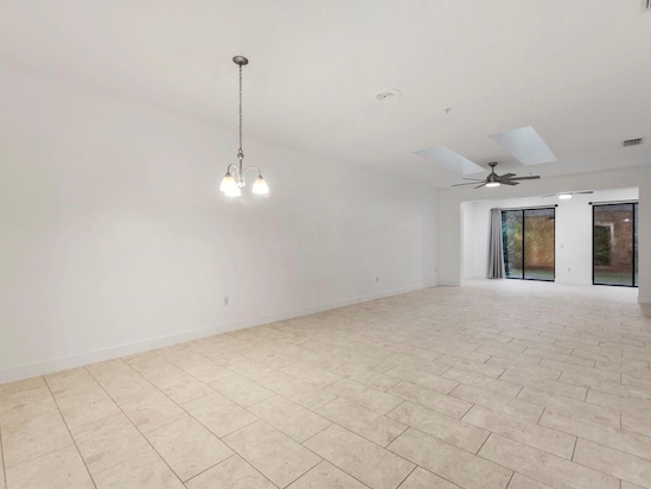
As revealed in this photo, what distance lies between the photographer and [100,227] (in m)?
3.54

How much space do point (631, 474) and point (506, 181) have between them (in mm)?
5567

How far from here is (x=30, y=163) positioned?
3138 millimetres

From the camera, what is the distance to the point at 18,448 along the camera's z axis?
2.07m

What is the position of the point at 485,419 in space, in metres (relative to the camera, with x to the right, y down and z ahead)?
(1.14, 1.24, 2.32)

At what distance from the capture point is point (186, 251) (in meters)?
4.21

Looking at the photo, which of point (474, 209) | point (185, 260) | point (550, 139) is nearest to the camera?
point (185, 260)

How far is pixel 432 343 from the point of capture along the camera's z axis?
4.08m

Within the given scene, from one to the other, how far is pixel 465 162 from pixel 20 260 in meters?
7.53

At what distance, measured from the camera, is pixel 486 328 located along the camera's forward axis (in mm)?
4792

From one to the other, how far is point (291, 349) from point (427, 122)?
11.3 feet

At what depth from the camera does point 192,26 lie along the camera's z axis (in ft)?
8.18

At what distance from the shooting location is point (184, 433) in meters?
2.20

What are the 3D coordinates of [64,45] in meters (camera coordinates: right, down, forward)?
(-2.21, -1.68, 2.76)

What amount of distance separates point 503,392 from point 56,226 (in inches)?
176

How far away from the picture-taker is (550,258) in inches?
426

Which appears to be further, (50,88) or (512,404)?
(50,88)

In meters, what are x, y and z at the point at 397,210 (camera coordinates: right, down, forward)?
(1.79, -0.84, 8.04)

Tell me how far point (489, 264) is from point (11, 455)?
1231 cm

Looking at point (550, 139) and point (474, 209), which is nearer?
point (550, 139)

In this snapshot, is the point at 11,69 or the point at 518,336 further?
the point at 518,336

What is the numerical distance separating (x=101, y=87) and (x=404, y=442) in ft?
14.2

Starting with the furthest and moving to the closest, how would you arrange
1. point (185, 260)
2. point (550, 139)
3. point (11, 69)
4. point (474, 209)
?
point (474, 209)
point (550, 139)
point (185, 260)
point (11, 69)
